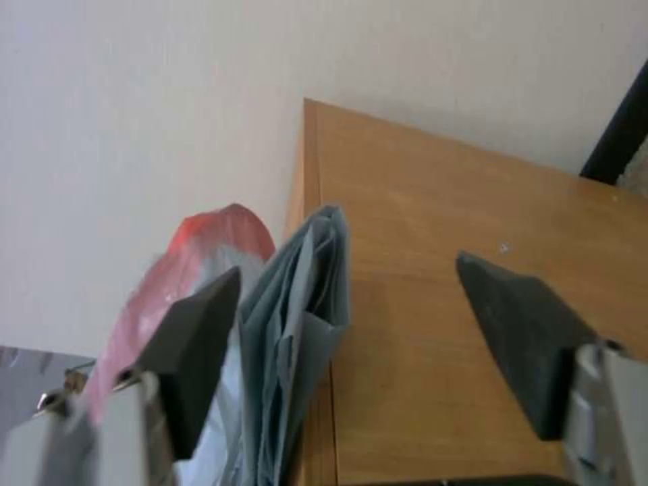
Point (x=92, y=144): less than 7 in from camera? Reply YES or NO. NO
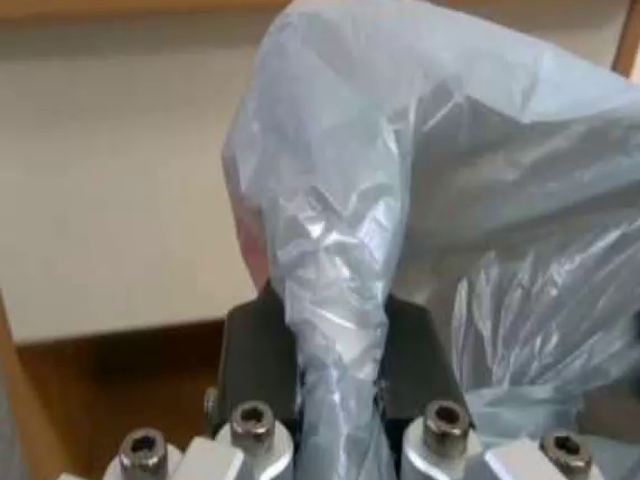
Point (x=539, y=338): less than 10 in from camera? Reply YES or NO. YES
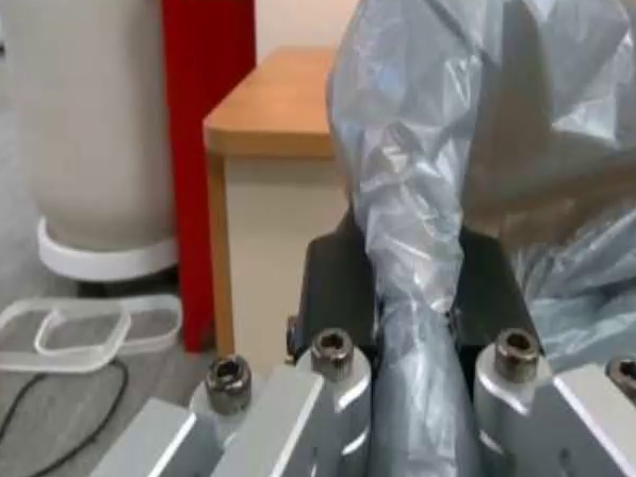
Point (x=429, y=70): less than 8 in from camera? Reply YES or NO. YES
